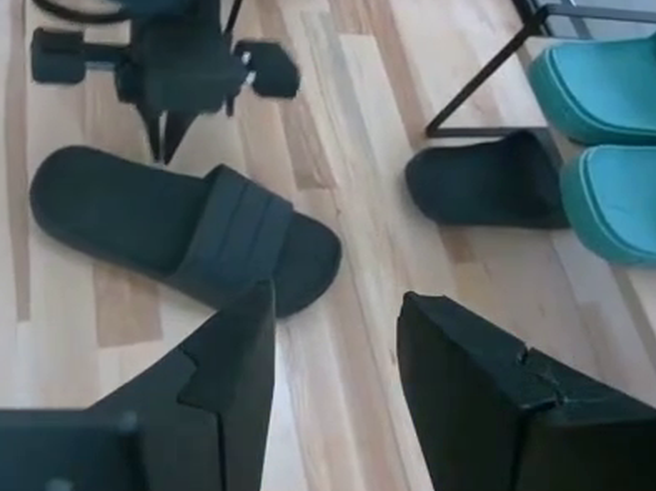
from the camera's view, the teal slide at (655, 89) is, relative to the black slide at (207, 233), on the right.
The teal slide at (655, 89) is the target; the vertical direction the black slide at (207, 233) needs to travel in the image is up.
